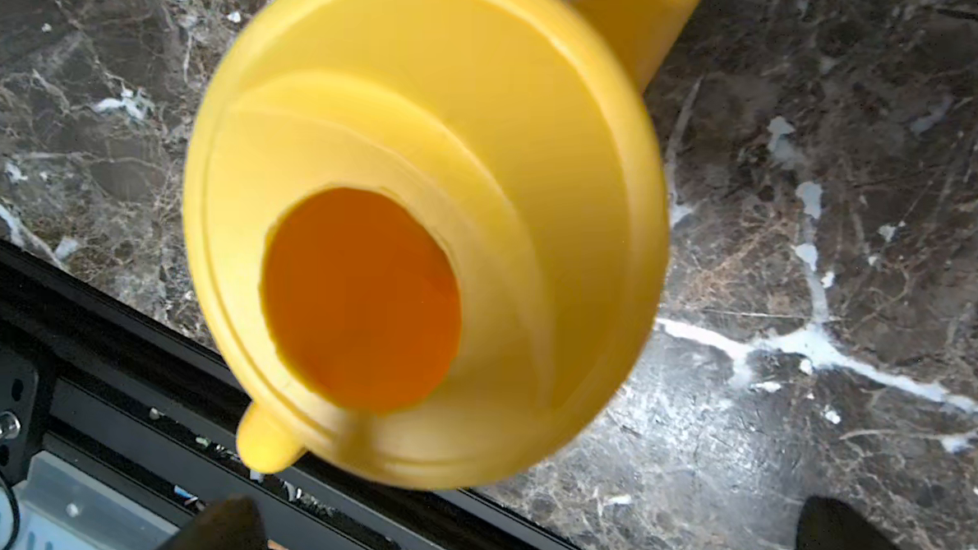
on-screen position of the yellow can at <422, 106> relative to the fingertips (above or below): above
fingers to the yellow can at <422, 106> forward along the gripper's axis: 1.1 inches
